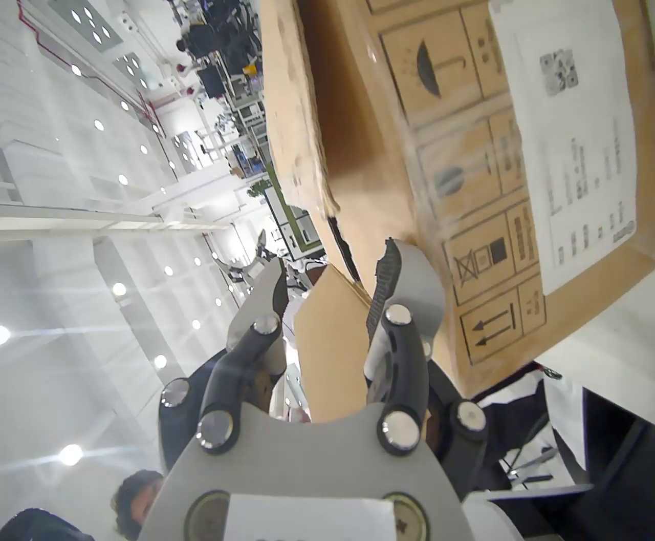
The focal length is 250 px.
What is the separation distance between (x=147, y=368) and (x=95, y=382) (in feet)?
3.195

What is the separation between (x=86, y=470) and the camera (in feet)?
10.209

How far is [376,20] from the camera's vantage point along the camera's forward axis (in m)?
0.075

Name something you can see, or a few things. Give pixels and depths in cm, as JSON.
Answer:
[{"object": "box", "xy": [460, 153], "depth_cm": 8.9}]

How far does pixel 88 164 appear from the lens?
452.4 cm

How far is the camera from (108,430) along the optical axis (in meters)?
3.623

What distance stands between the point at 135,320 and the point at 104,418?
1774 mm

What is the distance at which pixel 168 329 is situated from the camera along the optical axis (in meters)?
5.390

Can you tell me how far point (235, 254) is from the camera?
24.848ft

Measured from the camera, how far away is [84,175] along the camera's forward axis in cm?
440.0

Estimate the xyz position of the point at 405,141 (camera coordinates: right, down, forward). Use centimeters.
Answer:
(3.3, -4.4, 8.8)

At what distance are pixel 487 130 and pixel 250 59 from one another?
501.9 cm

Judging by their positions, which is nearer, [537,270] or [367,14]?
[367,14]

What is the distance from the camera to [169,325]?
5450 millimetres

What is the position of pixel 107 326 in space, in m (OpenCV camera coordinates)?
(-3.691, 1.167, 4.238)

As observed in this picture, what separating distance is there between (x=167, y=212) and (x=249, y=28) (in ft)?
14.672

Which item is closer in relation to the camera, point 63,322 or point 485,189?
point 485,189

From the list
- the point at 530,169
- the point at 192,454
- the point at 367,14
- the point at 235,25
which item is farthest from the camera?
the point at 235,25
